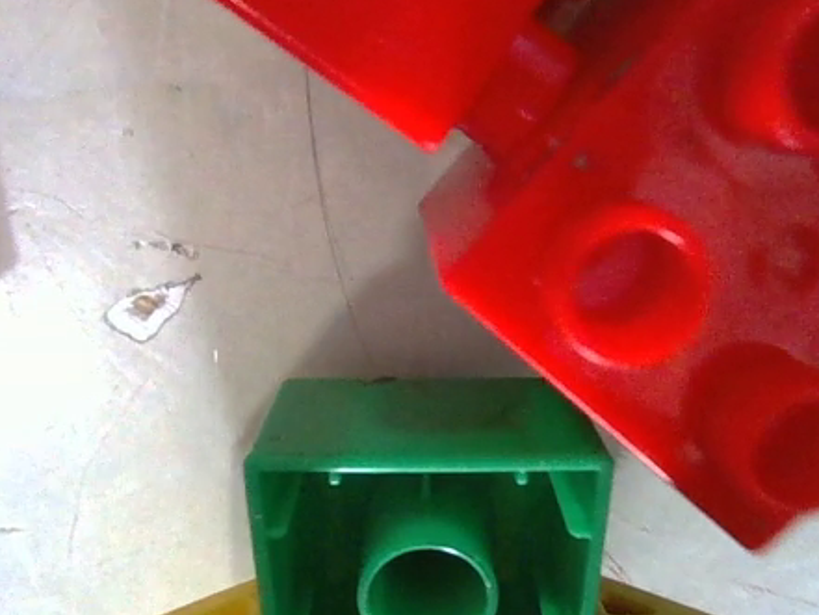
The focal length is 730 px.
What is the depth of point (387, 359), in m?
0.087
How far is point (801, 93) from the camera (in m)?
0.042
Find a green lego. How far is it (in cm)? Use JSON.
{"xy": [429, 515], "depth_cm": 7.1}
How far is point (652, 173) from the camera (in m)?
0.043
